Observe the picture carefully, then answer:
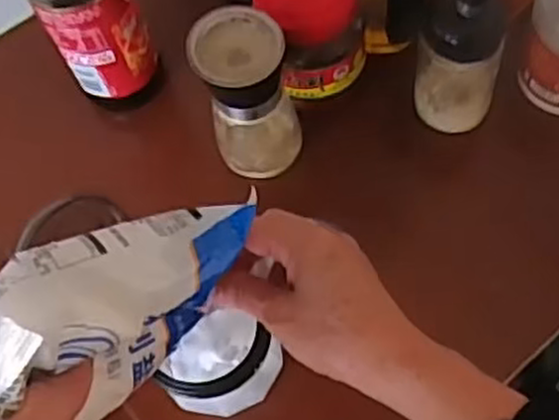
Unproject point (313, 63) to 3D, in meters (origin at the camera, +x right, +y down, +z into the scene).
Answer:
(0.027, -0.109, 0.563)

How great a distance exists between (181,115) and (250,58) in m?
0.192

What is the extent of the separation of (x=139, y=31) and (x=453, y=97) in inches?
9.76

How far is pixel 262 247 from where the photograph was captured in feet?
1.267

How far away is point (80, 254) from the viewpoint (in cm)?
31.7

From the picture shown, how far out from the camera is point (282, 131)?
575mm

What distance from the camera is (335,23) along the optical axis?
1.741 ft

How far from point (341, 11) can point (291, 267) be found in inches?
9.22

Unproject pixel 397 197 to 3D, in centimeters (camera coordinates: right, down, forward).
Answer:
(11.6, -1.2, 70.9)

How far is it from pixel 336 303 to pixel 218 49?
0.225 meters

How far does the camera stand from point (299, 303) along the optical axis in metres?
0.364

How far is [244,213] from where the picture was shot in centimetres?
35.1

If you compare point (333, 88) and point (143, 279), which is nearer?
point (143, 279)

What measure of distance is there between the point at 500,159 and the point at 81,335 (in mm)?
482

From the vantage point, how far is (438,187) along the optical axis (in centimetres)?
70.0

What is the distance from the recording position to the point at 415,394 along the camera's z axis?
0.328 metres

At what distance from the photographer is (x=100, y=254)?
0.321 m

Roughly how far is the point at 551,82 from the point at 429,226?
0.197 m

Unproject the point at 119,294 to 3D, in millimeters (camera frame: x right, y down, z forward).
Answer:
(-66, 36, 318)
